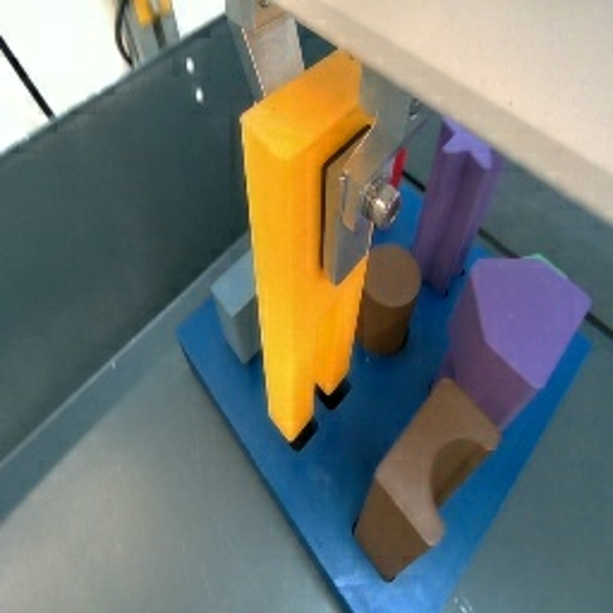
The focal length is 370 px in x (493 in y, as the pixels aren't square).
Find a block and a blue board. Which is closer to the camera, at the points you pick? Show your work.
Block: pixel (307, 322), depth ~ 16.8 cm
Blue board: pixel (322, 489), depth ~ 24.3 cm
Compare the depths: 16.8 < 24.3
Closer: block
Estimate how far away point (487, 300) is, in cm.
18.0
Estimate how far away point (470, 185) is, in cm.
23.4
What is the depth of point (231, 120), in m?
0.350
